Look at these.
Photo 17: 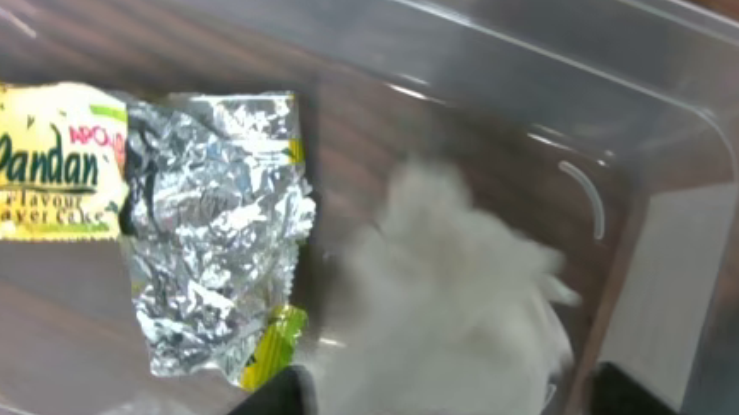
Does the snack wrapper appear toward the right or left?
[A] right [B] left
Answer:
B
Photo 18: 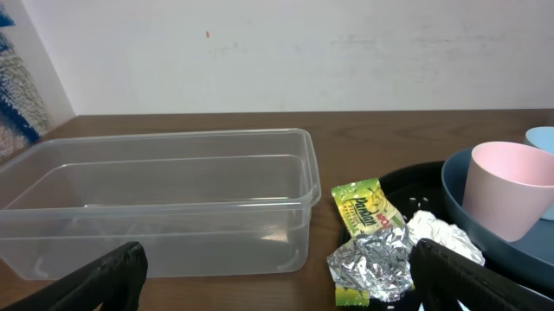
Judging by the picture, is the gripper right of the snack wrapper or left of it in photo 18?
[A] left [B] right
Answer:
A
